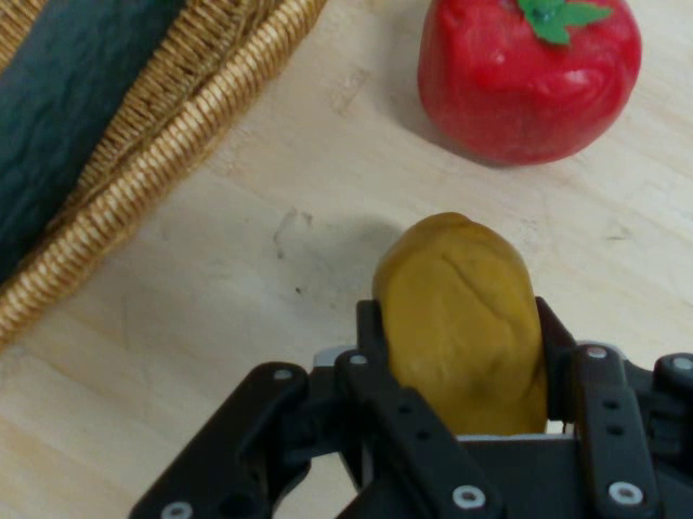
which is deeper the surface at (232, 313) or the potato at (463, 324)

The surface at (232, 313)

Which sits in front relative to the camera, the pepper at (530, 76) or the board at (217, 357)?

The pepper

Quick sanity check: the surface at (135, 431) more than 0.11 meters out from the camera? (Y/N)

Y

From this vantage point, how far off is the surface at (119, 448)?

Approx. 24.3 centimeters

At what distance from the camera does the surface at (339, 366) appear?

Approx. 14.3 centimeters

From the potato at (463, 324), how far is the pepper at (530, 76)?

Approx. 9.6 centimeters

